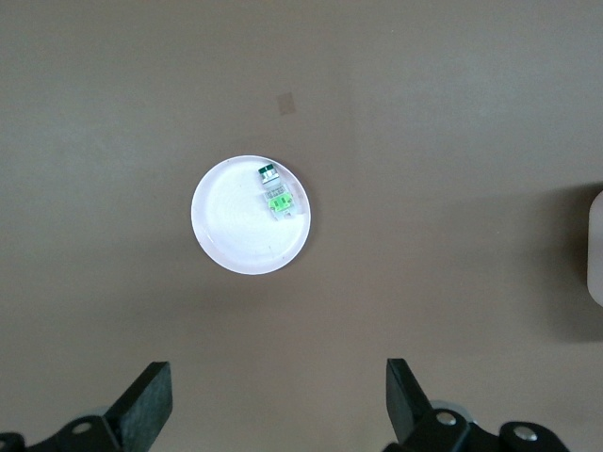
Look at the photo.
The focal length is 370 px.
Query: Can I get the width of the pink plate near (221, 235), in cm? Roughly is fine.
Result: Approximately 19 centimeters
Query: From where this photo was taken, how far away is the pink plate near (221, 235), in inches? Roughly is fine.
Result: Approximately 23 inches
